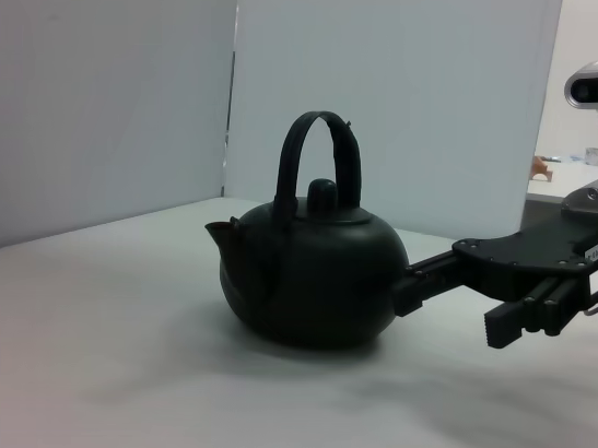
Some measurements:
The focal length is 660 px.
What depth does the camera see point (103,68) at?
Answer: ~678 millimetres.
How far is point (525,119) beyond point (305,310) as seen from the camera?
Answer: ~357 millimetres.
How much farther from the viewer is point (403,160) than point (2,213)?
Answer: ~239 millimetres.
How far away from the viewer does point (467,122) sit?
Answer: ~806 millimetres.
